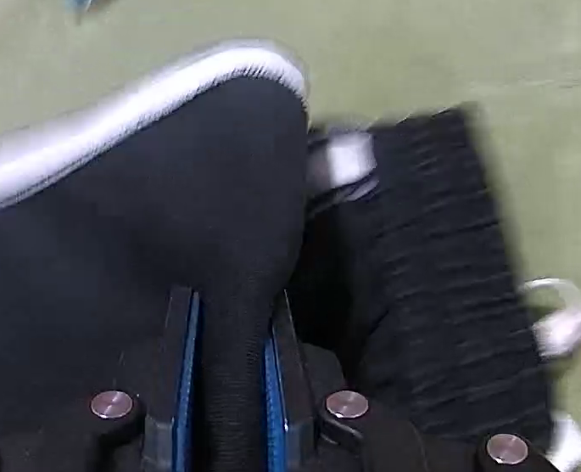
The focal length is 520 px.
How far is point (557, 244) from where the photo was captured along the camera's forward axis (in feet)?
0.706

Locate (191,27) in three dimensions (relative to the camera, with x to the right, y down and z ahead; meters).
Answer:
(-0.092, -0.195, 0.460)

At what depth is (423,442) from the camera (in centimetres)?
7.9

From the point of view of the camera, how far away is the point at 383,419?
8.3 cm

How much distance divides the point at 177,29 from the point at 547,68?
0.341 m

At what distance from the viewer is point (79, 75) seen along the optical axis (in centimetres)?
49.1

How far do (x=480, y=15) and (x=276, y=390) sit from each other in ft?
1.060

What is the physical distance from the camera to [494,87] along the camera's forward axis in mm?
282

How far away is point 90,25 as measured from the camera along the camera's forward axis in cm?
56.9

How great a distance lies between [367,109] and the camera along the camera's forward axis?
310 millimetres

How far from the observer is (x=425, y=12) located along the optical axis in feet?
1.144

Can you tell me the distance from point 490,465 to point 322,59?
1.075ft

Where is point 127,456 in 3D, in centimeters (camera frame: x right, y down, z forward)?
(-2.4, 3.5, 7.5)

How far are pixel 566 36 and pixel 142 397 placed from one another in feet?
1.052

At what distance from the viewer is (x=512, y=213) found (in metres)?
0.234

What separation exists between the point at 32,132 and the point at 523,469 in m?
0.491

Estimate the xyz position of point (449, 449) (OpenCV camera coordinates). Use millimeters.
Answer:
(27, 36, 79)
